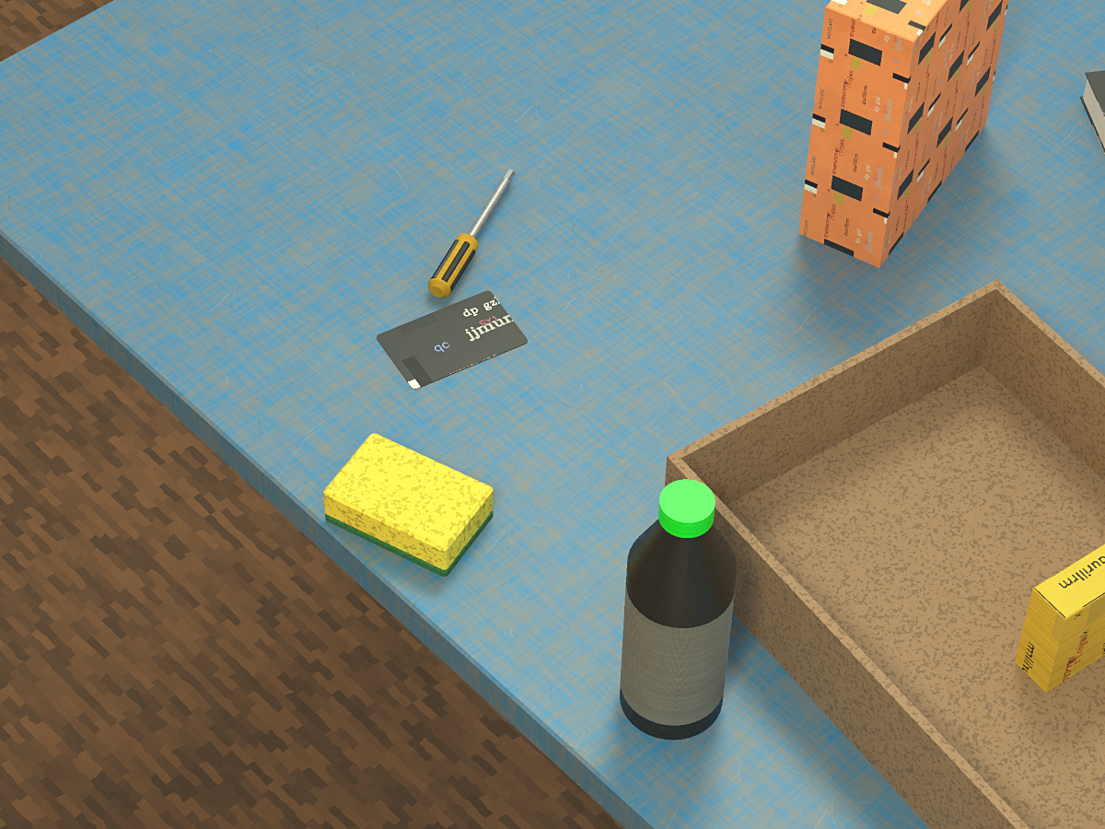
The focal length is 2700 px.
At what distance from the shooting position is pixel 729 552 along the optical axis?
4.863 ft

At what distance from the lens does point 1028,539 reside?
1661mm

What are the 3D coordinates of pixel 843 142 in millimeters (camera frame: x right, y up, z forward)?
(190, 177, 1753)

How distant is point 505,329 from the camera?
1773mm

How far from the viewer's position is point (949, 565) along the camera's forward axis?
164.7 centimetres

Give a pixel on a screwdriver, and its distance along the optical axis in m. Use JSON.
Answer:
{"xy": [465, 246], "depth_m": 1.800}

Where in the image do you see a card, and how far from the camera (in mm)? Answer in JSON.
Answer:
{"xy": [451, 339], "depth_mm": 1766}

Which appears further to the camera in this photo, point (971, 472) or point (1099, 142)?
point (1099, 142)

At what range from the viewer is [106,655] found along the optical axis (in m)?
2.575

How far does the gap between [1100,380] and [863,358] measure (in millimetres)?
145

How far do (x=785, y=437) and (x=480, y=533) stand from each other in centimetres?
19.7

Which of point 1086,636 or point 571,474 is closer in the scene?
point 1086,636

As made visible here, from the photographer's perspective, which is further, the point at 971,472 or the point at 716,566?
the point at 971,472

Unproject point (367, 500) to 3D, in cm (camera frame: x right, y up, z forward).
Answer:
(-11.2, -5.2, 164.1)

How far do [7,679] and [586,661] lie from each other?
1.101 m

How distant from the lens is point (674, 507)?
1.443m

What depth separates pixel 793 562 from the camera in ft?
5.403

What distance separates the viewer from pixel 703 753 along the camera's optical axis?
5.113 ft

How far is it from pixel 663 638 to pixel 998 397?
14.17 inches
